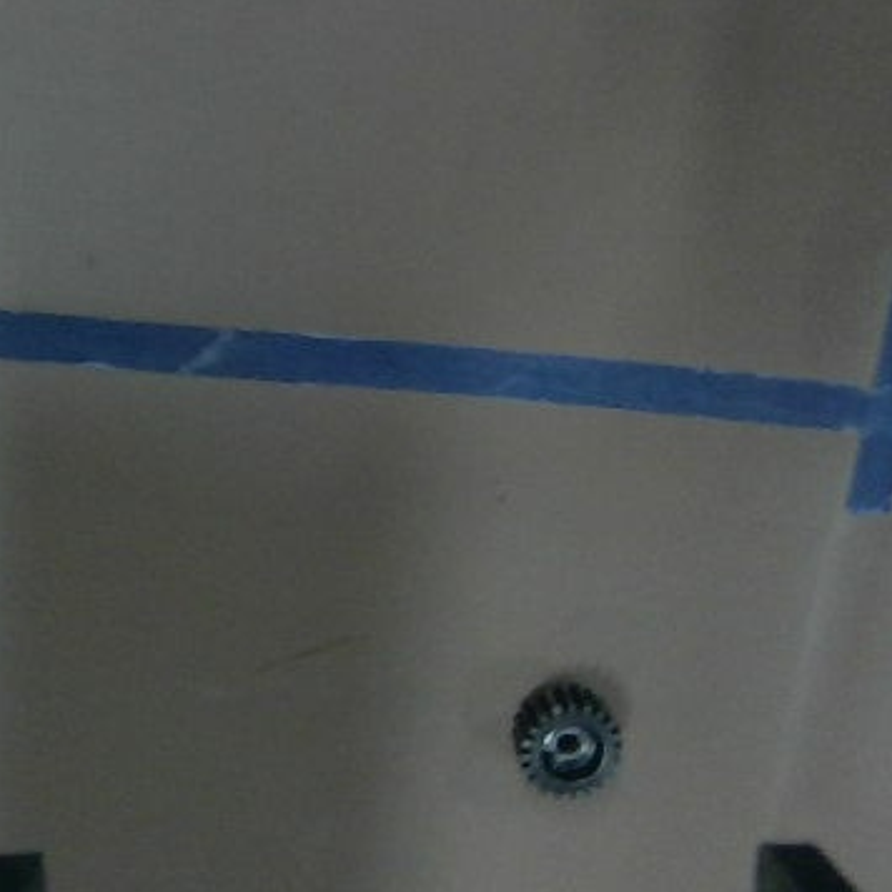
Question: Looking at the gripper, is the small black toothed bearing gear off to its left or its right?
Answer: right

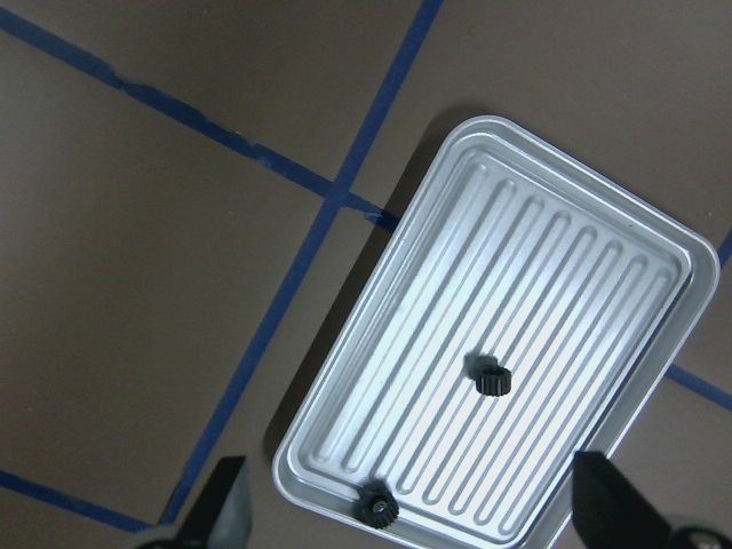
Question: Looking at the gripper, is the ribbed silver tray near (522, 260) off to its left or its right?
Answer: right

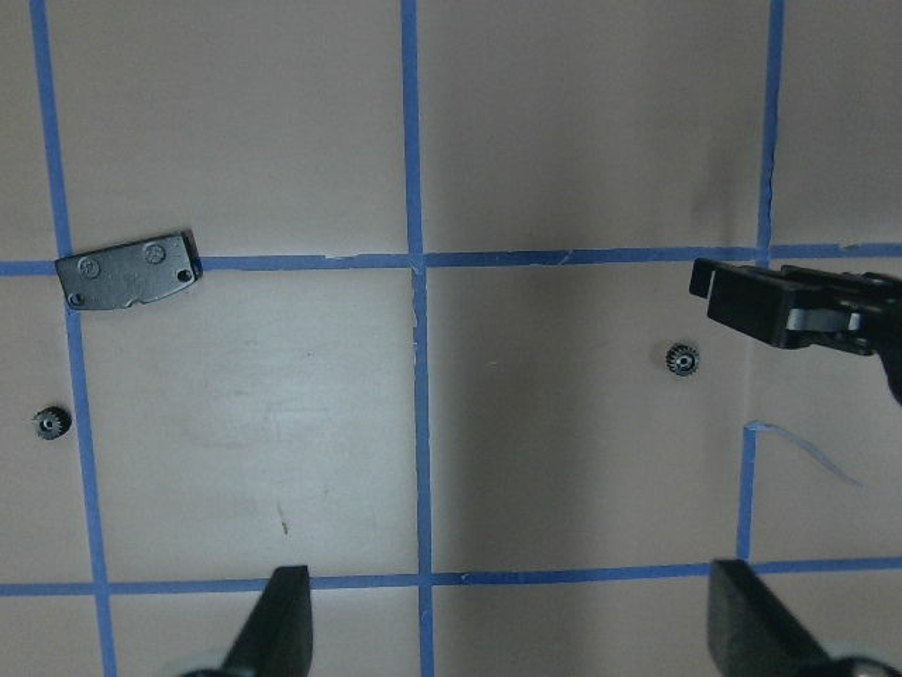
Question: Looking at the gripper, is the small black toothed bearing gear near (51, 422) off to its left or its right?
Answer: left

